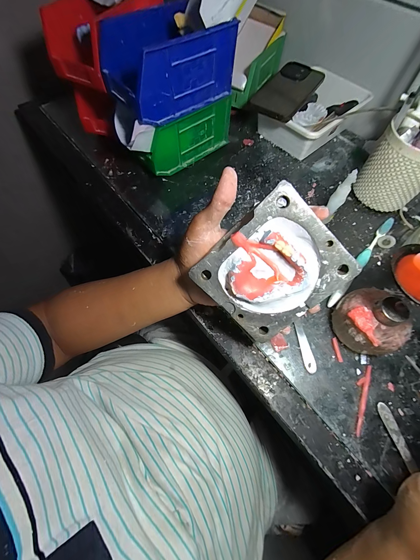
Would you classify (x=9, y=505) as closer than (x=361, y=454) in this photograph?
Yes

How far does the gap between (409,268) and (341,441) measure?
197 millimetres

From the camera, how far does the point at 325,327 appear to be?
1.022 feet

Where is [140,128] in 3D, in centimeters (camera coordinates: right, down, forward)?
(-9.6, -21.0, 33.0)

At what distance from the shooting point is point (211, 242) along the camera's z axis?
0.854 feet

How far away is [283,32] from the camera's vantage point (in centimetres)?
46.5

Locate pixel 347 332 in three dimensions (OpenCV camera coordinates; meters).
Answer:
(0.160, 0.061, 0.278)

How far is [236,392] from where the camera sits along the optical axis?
0.385 metres

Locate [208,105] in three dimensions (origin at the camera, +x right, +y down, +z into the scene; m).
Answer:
(-0.002, -0.272, 0.373)

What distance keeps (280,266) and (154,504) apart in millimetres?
249

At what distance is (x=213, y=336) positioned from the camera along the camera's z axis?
30.9cm

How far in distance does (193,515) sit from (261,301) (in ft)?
0.702

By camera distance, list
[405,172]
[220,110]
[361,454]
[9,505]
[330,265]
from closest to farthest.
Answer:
[9,505], [330,265], [361,454], [405,172], [220,110]

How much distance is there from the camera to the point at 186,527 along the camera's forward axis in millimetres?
217

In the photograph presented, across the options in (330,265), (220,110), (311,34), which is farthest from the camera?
(311,34)

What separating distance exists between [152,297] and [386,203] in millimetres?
383

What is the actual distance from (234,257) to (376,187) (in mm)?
287

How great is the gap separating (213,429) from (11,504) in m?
0.188

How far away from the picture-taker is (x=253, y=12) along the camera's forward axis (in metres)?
0.452

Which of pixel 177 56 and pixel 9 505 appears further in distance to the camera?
pixel 177 56

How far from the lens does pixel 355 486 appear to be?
24.3 cm

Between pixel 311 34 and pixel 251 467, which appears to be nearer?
pixel 251 467

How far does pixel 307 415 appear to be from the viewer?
0.270 metres
